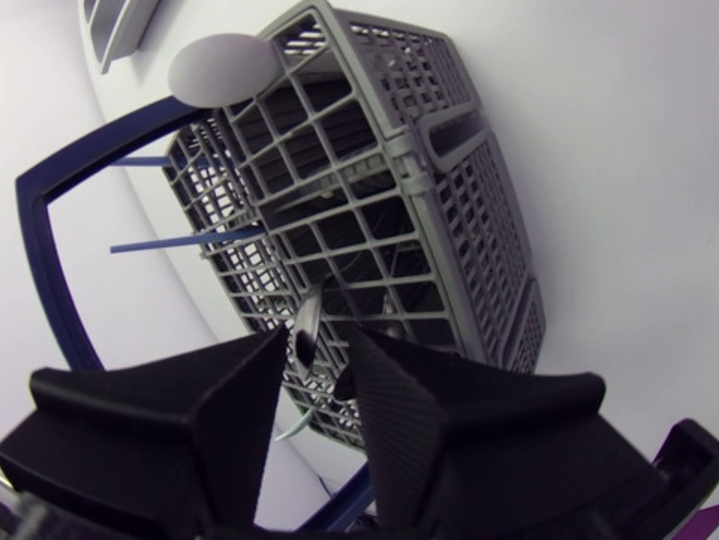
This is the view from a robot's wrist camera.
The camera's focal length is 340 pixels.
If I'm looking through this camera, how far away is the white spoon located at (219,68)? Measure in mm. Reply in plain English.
Approximately 83 millimetres.
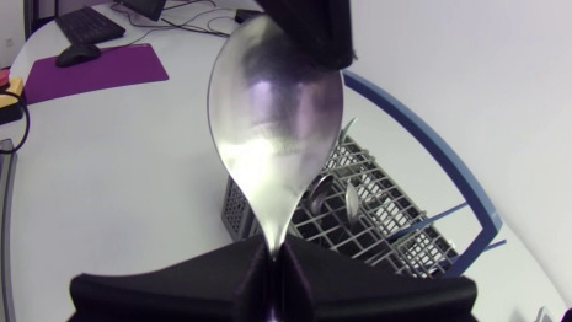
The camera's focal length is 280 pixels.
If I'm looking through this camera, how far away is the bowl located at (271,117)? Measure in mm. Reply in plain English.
Approximately 90 millimetres.
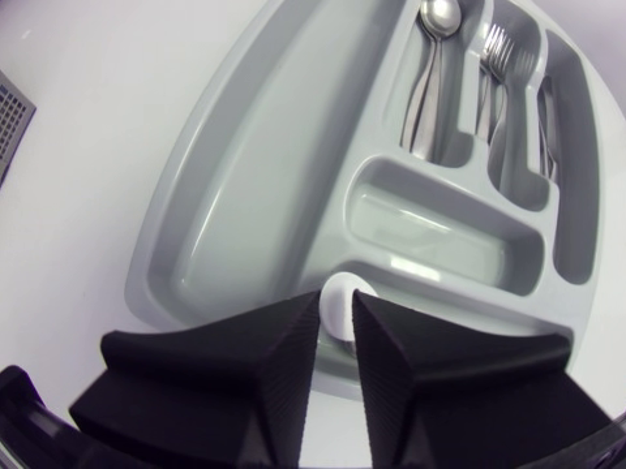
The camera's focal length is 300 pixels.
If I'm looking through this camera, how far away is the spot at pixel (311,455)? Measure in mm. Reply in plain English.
Approximately 149 millimetres.
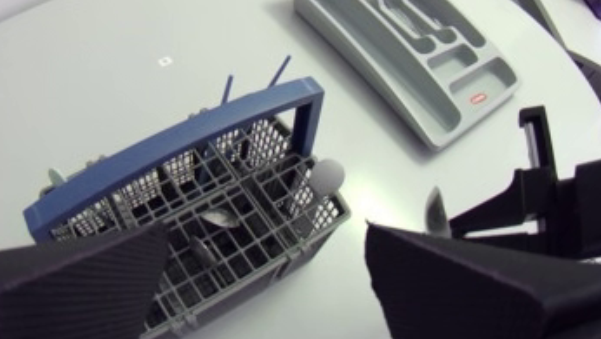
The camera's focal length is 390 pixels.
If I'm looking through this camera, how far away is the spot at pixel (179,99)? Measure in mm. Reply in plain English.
Approximately 491 millimetres.
